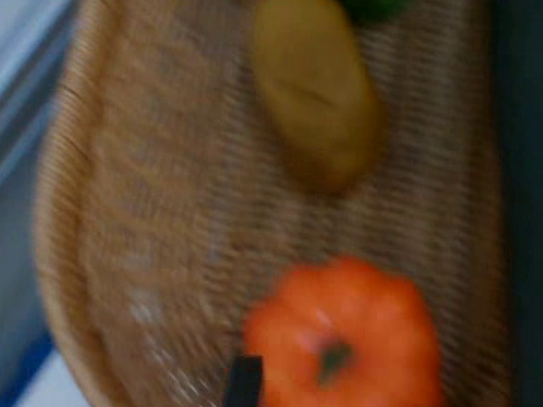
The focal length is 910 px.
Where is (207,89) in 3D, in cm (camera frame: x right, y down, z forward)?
(-3.1, -5.6, 44.9)

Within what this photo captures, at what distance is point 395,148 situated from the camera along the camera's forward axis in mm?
422

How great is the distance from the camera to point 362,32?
446 mm

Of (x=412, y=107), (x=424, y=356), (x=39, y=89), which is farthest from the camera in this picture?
(x=39, y=89)

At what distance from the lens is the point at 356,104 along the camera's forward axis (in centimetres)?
37.5

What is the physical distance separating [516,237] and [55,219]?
18.4 centimetres

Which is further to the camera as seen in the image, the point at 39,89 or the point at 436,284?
the point at 39,89

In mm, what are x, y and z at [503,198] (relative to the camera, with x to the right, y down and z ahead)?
(91, -2, 356)

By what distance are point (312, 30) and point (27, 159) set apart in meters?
0.253

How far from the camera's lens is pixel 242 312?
40.8 cm

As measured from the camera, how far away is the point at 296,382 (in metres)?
0.337

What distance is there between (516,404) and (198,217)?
6.69 inches

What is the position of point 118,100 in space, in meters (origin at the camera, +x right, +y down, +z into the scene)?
(-0.069, -0.047, 0.417)

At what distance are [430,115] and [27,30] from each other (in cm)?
24.4

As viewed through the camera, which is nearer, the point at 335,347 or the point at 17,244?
the point at 335,347

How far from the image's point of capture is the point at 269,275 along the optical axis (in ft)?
1.354

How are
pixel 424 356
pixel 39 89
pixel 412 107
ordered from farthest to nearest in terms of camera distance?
pixel 39 89 > pixel 412 107 > pixel 424 356

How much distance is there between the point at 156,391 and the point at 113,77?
0.141 m

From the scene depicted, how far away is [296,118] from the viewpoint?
0.381 meters

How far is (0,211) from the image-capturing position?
574mm

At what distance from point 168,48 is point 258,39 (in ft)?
0.216

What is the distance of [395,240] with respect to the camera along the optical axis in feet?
1.334
